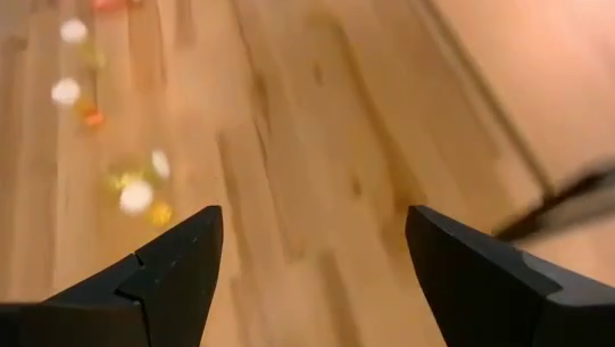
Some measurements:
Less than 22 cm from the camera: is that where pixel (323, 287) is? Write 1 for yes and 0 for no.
0
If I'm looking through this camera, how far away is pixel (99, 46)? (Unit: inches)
18 in or so.
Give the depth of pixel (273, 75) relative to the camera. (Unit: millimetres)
Depth: 423 mm.
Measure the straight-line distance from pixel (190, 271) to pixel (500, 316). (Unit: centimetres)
About 6 cm.
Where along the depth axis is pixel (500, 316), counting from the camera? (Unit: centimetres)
Depth: 7 cm.
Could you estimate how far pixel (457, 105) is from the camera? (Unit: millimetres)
Its depth is about 402 mm.
